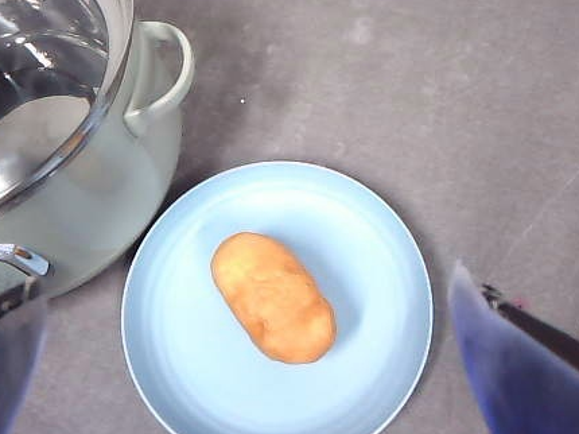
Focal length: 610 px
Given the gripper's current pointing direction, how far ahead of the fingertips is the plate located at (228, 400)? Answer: 193 mm.
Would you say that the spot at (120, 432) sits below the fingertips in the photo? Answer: Yes.
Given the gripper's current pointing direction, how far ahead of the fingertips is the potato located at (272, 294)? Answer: 192 mm.
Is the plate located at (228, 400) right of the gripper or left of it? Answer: Left.
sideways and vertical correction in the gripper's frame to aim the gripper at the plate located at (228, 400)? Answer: 14 mm left and 199 mm down.
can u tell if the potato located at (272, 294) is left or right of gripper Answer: Right.
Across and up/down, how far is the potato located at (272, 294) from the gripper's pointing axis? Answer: 13 mm right and 121 mm down.
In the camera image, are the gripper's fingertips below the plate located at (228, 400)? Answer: No.
